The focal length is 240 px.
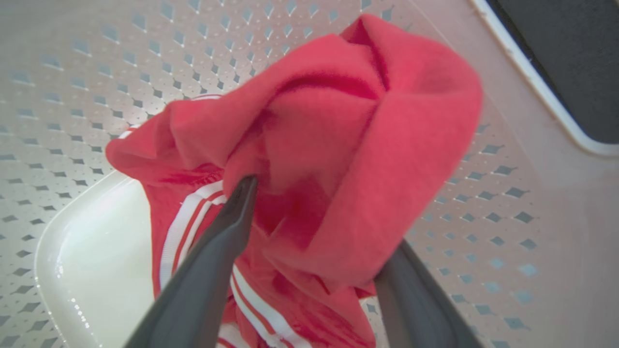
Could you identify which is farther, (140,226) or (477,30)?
(140,226)

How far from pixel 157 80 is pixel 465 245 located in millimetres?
196

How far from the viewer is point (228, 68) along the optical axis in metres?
0.15

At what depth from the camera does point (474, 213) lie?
12.9cm

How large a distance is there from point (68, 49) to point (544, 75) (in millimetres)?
371

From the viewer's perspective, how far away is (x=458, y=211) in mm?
137

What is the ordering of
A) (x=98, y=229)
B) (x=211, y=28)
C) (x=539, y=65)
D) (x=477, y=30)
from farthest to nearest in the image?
1. (x=539, y=65)
2. (x=98, y=229)
3. (x=211, y=28)
4. (x=477, y=30)

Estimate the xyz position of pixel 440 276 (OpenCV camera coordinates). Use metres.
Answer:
(0.082, 0.068, 0.146)

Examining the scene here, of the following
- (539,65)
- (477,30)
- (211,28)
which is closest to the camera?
(477,30)

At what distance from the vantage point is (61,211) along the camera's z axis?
14.6cm

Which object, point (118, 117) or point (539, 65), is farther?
point (539, 65)

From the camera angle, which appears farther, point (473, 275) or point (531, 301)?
point (473, 275)

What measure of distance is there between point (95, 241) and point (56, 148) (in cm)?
7.9

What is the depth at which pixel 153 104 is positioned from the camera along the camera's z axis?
0.14 m

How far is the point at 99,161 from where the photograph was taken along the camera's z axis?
14.4 centimetres

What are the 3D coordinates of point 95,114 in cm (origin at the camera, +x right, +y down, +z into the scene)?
(-11.2, -2.8, 11.9)

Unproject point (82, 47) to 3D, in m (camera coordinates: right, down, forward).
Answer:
(-0.093, -0.050, 0.091)

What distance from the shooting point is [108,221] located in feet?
0.54

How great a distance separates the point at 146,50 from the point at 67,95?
4.1cm

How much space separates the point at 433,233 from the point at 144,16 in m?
0.20

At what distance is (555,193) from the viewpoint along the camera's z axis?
3.77 inches

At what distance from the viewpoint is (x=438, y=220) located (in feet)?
0.49

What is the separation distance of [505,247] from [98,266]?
0.25 metres
